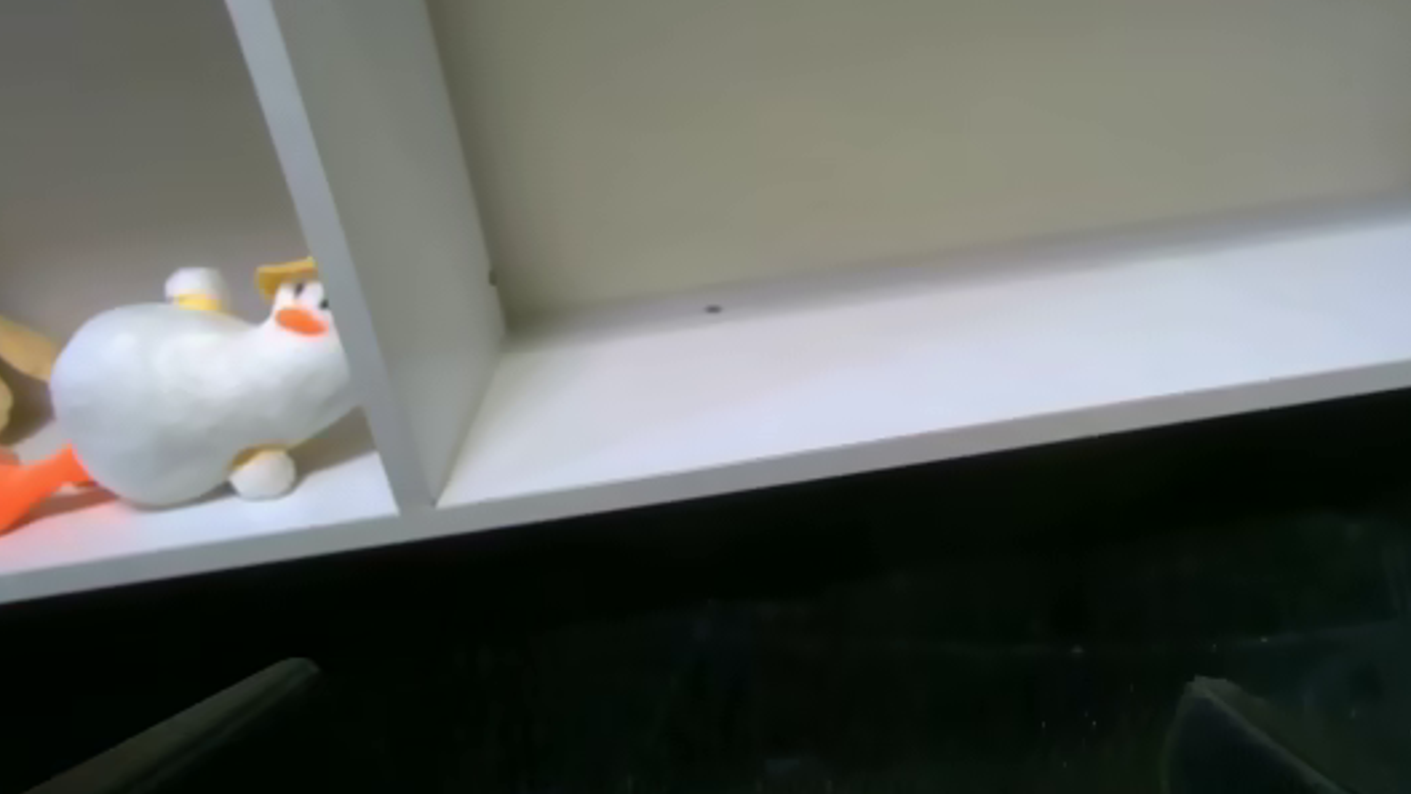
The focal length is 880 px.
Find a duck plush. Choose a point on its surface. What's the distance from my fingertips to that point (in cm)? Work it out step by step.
Where the fingertips would meet: at (754, 684), depth ≈ 9.9 cm
Duck plush: at (188, 391), depth ≈ 29.8 cm
Forward = object depth - fingertip depth = 29.8 - 9.9 = 19.9 cm
Right of the fingertips ≈ -19.3 cm
Down from the fingertips ≈ -3.8 cm
Straight-line distance = sqrt(forward^2 + right^2 + down^2) = sqrt(19.9^2 + (-19.3)^2 + (-3.8)^2) = 28.0 cm
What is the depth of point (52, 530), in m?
0.316
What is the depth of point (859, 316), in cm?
40.7
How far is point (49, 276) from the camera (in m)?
0.393
